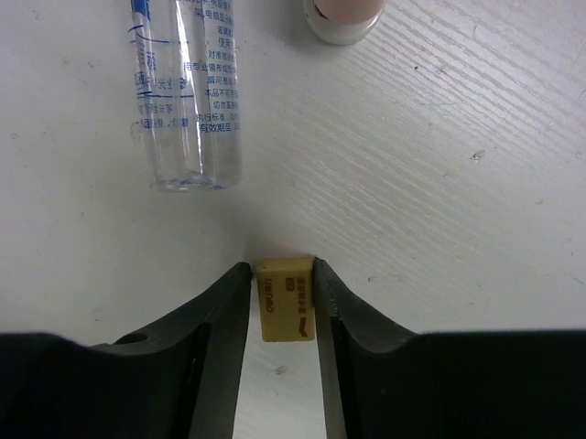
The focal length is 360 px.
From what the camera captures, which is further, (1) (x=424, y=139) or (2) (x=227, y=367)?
(1) (x=424, y=139)

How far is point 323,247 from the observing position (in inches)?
5.80

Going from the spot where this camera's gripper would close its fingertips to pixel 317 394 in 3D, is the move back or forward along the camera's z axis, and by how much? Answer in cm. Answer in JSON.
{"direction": "forward", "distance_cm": 1.9}

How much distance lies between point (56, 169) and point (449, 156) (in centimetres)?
15.2

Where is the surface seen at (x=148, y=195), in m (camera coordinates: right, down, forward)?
(-0.058, -0.011, 0.143)

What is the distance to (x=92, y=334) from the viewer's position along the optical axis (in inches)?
6.37

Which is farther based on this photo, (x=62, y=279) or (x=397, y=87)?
(x=62, y=279)

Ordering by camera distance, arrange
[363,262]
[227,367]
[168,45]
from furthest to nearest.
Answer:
1. [363,262]
2. [168,45]
3. [227,367]

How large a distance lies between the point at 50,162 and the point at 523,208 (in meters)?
0.186

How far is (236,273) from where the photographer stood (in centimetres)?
12.5

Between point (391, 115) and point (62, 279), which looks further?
point (62, 279)

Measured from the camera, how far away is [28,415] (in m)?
0.031

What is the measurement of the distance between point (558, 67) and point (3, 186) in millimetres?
214

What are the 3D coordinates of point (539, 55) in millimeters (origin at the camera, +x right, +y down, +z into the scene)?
(86, -58, 125)

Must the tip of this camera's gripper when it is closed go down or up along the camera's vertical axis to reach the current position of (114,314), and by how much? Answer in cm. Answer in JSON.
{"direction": "down", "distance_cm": 2.1}

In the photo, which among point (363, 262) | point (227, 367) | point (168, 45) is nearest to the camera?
point (227, 367)

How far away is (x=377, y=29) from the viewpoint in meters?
0.124

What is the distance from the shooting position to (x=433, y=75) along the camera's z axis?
12.8 centimetres

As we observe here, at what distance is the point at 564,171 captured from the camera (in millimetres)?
136

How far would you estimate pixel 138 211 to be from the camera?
0.145m

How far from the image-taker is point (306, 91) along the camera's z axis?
131 millimetres

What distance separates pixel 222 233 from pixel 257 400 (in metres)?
0.083

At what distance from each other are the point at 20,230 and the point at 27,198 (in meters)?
0.015

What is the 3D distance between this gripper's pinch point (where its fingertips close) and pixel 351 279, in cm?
2.9

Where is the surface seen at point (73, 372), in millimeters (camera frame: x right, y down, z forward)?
(-22, 15, 36)

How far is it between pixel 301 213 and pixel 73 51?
10.2 centimetres

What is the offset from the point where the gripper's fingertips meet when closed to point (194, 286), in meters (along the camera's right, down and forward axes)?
(-0.037, 0.008, 0.005)
